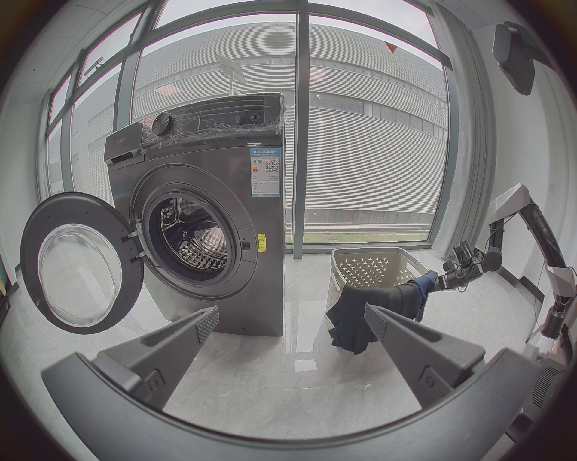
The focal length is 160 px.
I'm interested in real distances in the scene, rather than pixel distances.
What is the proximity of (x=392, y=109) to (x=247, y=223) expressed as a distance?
1316mm

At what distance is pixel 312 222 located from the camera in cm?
123.5

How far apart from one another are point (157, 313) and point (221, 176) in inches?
33.12

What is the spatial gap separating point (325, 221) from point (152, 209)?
1115mm

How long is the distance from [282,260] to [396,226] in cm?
134.6

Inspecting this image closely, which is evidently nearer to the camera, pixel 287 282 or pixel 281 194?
pixel 281 194

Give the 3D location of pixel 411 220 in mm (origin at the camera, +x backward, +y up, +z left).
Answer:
(-1269, 85, -1181)

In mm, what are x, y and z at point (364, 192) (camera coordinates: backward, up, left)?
(-1136, 291, -590)

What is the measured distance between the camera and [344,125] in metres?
0.918

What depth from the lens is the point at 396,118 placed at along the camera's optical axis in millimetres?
873

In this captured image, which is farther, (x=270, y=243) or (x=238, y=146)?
(x=270, y=243)

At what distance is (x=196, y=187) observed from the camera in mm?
351

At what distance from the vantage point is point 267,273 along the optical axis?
1.458ft

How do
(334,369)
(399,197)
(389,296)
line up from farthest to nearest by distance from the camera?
(399,197)
(334,369)
(389,296)

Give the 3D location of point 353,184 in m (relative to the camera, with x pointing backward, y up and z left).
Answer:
(-1.106, 0.342, -0.487)

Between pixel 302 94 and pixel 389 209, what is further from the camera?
pixel 389 209

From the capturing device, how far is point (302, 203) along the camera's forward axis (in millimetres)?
1019

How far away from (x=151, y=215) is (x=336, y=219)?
1.169 m

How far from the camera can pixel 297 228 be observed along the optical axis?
3.567 ft

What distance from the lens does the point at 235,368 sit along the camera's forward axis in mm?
452

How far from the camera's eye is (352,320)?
0.412m

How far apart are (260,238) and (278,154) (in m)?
0.208

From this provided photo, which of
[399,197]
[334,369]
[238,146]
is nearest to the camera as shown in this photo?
[238,146]
